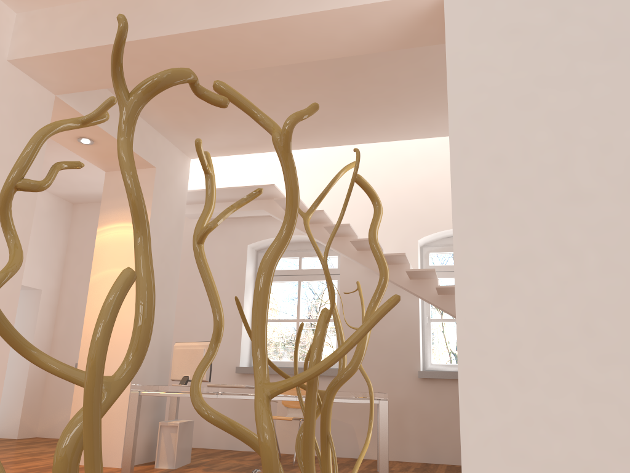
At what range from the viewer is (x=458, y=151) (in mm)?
301

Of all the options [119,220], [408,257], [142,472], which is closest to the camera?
[142,472]

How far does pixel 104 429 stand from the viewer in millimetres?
5194

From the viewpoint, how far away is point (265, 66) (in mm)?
3935

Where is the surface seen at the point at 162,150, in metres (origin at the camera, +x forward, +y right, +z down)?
(5.99, -1.67, -0.94)

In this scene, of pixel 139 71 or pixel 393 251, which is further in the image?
pixel 393 251

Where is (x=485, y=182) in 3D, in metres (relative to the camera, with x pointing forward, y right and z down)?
(0.29, 0.09, -0.03)

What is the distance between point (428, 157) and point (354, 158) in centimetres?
98

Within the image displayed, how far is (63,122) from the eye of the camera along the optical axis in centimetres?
54

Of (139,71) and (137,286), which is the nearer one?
(137,286)

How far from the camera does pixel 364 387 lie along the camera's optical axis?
6530 millimetres

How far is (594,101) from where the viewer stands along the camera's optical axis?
289 millimetres

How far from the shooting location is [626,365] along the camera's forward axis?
25cm

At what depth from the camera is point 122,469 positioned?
4607 mm

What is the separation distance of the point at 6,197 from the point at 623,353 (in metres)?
0.49

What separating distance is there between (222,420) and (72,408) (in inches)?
217

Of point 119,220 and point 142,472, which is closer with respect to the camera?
point 142,472

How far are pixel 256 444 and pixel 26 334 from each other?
26.8 feet

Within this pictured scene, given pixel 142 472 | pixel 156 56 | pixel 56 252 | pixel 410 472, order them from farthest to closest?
pixel 56 252 → pixel 410 472 → pixel 142 472 → pixel 156 56

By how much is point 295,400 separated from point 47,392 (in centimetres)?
477

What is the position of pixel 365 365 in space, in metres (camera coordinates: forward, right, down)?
(6.60, 0.61, 1.56)

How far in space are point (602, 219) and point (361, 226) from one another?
683 cm

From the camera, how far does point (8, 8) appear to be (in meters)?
4.01
